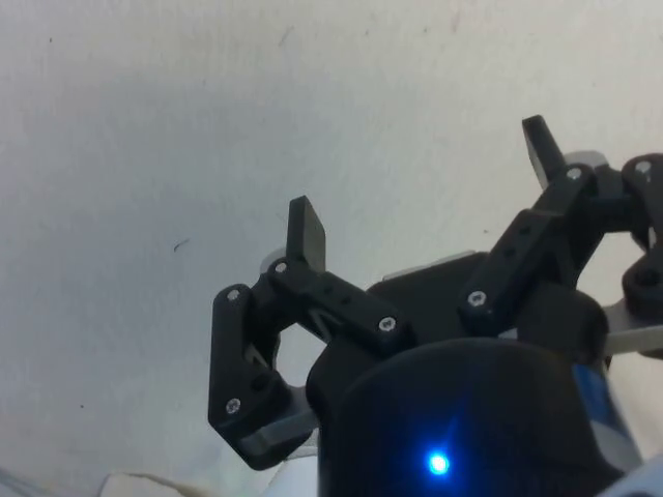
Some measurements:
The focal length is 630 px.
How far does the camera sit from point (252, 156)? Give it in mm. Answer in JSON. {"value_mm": 426}
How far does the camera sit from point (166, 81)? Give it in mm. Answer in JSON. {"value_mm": 393}
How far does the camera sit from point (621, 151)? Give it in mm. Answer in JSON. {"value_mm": 431}
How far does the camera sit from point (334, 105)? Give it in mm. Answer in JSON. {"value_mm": 405}
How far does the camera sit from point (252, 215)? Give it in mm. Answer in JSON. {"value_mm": 456}
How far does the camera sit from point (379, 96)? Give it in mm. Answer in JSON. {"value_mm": 402}
